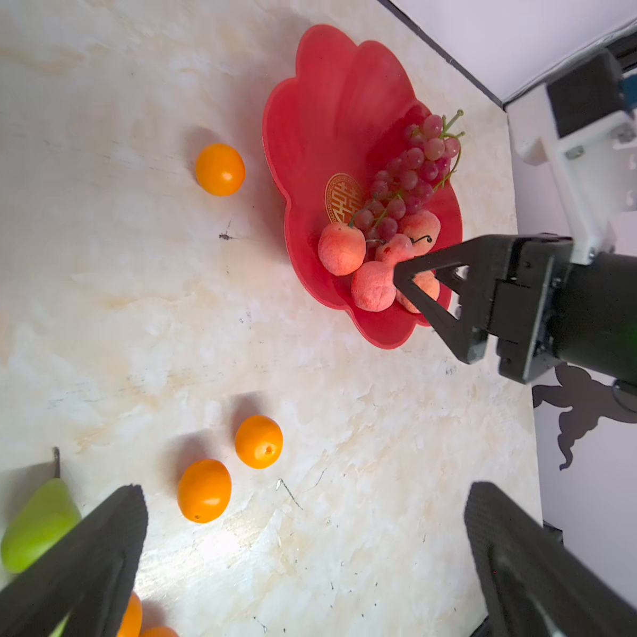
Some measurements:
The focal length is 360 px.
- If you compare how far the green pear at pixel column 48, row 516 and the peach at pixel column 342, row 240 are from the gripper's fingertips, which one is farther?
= peach
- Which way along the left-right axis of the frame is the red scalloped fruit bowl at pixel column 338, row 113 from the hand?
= right
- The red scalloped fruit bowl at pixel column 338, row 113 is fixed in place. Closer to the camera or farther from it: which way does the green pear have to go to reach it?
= farther
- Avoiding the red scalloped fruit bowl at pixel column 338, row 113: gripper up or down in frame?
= down
